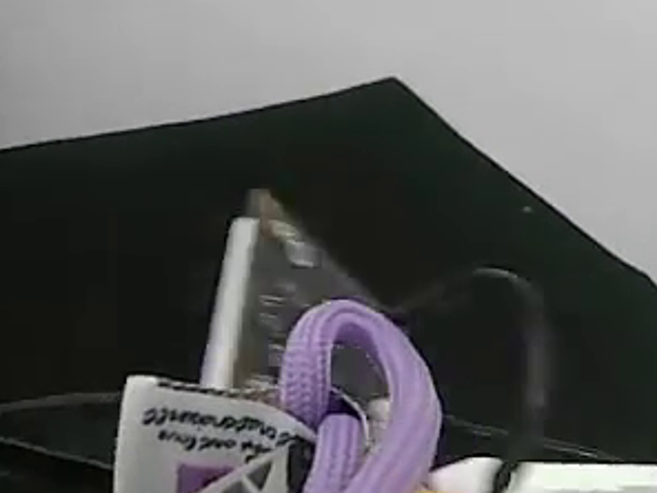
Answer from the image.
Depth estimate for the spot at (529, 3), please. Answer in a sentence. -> It's 0.765 m away.
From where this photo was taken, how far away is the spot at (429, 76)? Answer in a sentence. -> I'd estimate 0.847 m.
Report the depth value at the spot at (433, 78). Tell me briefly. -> Close to 0.845 m.
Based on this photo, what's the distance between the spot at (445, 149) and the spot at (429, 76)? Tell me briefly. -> approx 0.076 m
